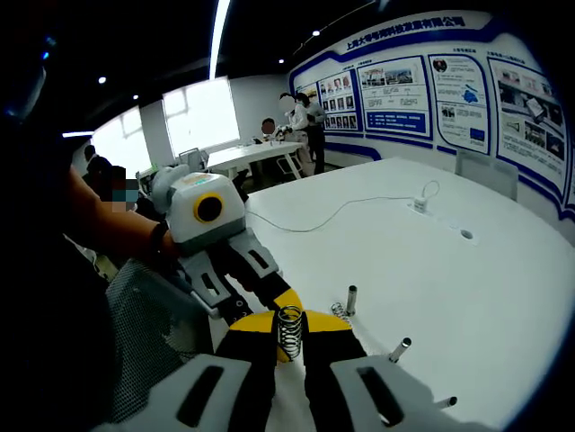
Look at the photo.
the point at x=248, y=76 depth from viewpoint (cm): 357.2
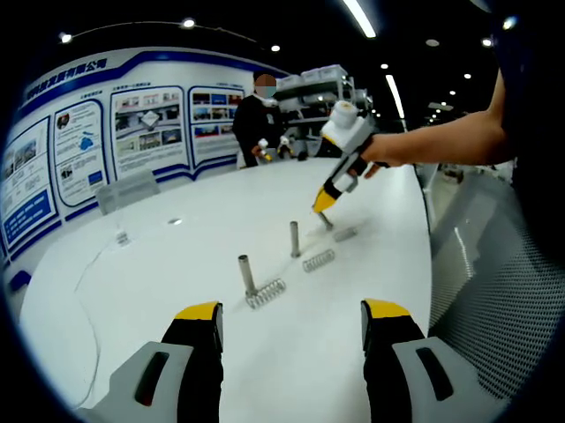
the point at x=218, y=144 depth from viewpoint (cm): 237.5
